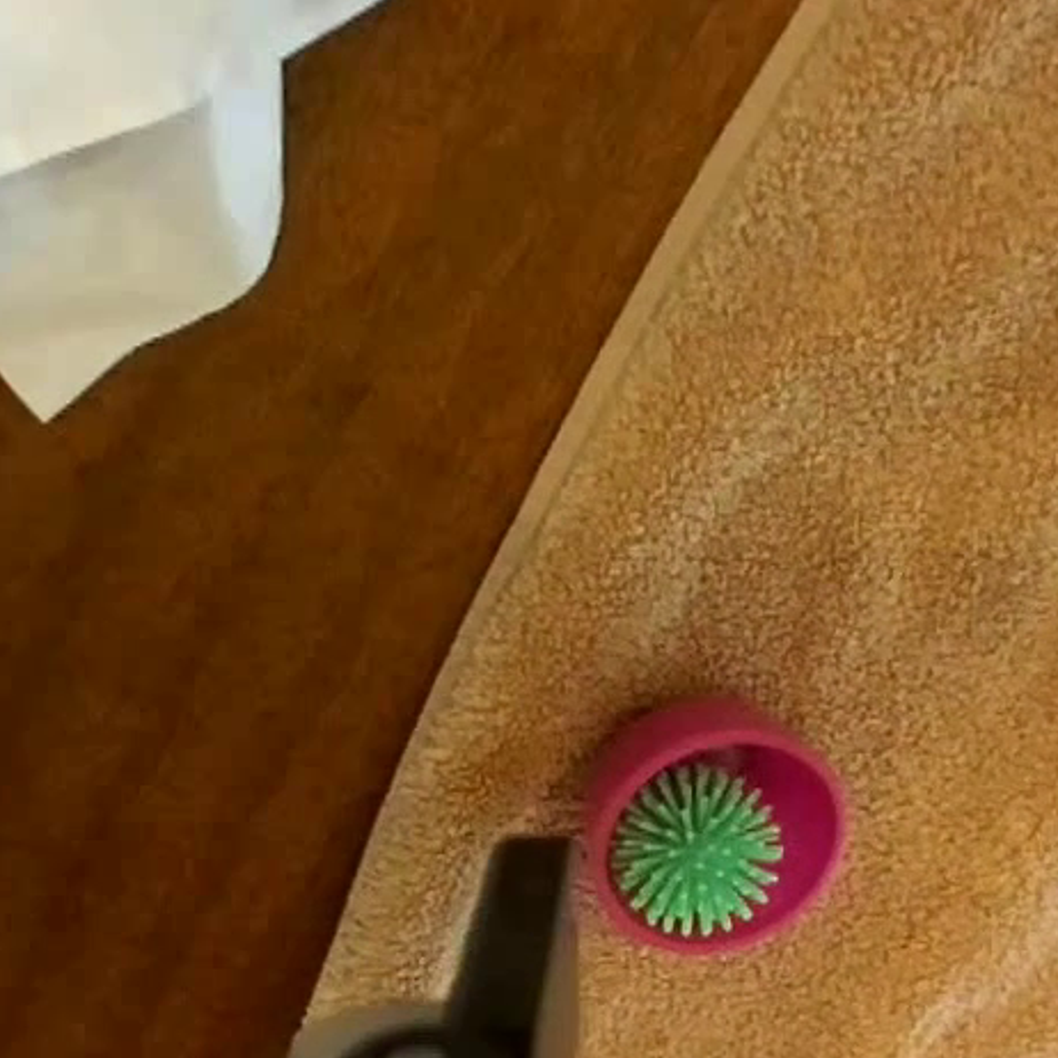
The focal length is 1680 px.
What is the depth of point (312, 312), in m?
0.33
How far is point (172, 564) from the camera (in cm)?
34.4
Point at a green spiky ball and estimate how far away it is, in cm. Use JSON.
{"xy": [692, 855], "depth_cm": 37.0}
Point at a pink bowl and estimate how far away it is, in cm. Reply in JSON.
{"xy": [713, 729], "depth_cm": 36.3}
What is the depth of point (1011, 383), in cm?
37.0
